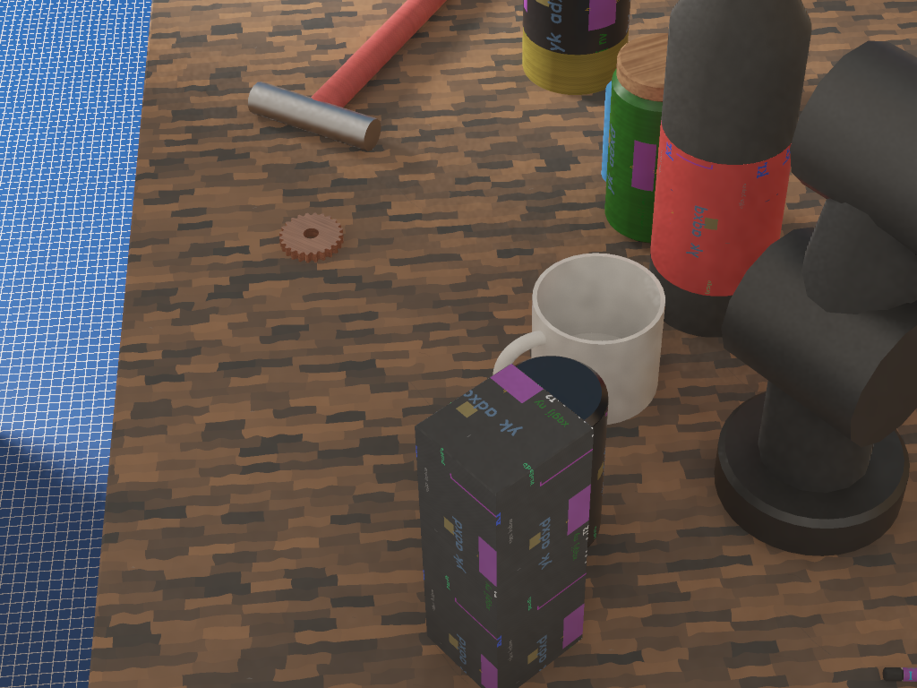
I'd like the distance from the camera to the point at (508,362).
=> The point at (508,362) sits about 1.066 metres away.
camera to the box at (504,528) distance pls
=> The camera is 0.843 metres from the box at (504,528).
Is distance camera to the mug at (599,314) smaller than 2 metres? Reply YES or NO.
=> YES
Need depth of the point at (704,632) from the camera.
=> The point at (704,632) sits about 0.984 metres away.
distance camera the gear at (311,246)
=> It's about 1.225 metres away.
